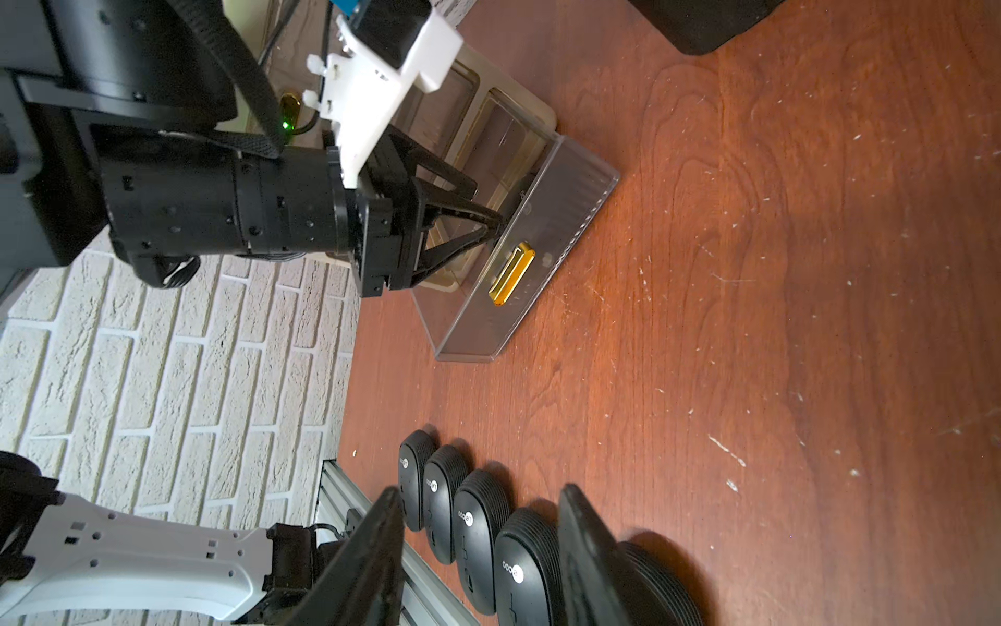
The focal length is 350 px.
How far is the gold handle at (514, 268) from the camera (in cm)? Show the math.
Actual size ≈ 4.9 cm
Opposite edges: (493, 301), (529, 246)
Size in the image = √((529 − 493)² + (301 − 246)²) = 66 px
Distance from the camera = focal length × actual size / size in the image = 350 × 4.9 / 66 = 26.0 cm
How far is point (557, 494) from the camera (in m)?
0.257
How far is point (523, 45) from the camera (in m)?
0.380
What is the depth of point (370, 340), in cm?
62.7
